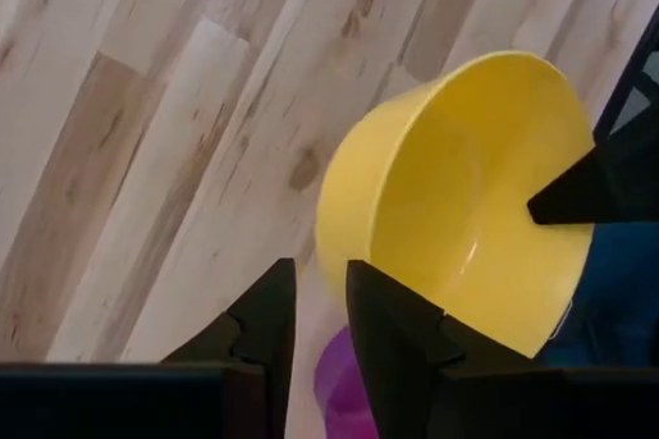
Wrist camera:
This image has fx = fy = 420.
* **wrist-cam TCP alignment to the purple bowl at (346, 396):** 4.3 cm right, then 21.8 cm down
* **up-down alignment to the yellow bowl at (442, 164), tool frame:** 1.4 cm up
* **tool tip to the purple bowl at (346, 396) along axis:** 18.8 cm
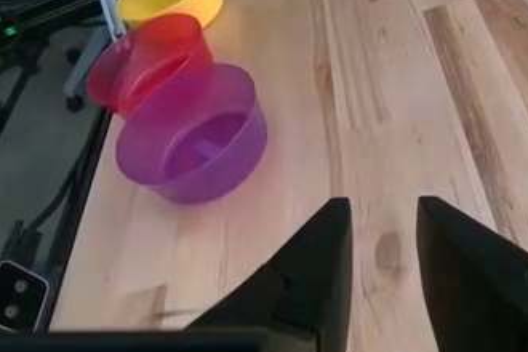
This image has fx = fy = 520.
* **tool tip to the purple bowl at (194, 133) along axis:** 32.7 cm
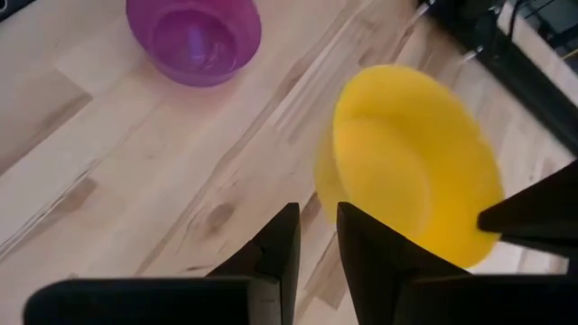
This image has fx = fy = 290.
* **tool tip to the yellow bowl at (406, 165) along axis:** 9.4 cm
